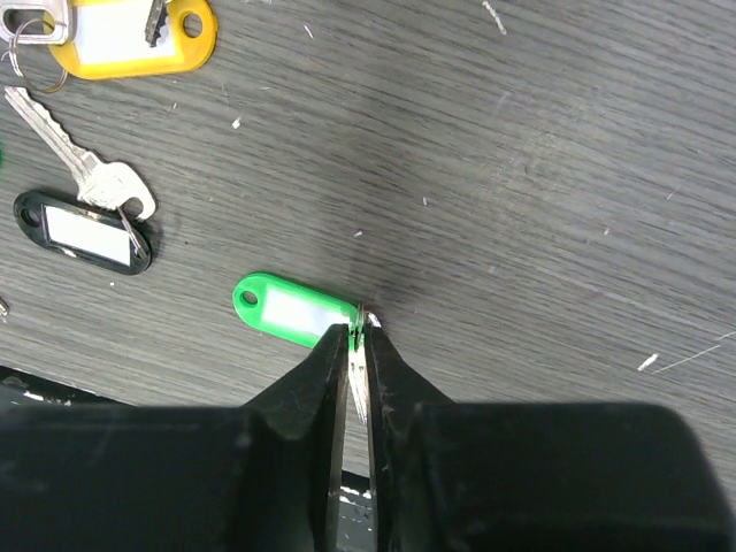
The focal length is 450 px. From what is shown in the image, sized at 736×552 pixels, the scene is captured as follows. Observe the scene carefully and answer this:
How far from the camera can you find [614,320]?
15.0 cm

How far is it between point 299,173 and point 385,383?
74 mm

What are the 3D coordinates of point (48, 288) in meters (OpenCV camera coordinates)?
(-0.116, 0.003, 0.166)

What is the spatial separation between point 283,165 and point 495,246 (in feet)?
0.231

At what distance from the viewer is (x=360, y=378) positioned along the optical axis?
0.169 m

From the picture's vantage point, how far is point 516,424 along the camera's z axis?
34mm

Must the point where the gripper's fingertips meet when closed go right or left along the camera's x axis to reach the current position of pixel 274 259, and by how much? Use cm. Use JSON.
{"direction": "left", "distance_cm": 2.7}

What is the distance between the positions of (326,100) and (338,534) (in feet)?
0.628

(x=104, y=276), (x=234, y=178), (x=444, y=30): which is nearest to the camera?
(x=444, y=30)

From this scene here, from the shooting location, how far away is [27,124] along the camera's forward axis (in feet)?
0.454

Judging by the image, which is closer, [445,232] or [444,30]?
[444,30]

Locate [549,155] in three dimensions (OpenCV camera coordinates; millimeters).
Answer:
(54, -36, 128)

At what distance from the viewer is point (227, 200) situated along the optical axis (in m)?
0.144

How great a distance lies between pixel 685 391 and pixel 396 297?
0.361 feet

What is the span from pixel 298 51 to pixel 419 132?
0.040 meters

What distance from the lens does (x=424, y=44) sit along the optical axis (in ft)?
0.390

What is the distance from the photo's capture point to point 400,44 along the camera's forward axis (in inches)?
4.70

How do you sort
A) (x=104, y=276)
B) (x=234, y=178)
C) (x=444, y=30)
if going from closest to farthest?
(x=444, y=30), (x=234, y=178), (x=104, y=276)

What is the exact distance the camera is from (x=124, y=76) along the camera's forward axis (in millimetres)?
127

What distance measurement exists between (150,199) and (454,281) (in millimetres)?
102

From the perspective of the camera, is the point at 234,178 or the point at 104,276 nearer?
the point at 234,178

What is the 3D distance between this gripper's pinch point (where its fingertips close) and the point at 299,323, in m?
0.022

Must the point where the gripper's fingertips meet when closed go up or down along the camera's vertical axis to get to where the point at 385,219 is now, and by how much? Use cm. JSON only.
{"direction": "up", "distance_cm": 3.7}

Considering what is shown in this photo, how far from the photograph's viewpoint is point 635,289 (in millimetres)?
144

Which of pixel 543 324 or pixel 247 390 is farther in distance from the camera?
pixel 247 390

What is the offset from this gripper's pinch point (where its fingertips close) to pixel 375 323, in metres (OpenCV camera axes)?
(0.007, -0.003, 0.007)

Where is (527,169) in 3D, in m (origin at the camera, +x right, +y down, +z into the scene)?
(0.048, -0.032, 0.131)
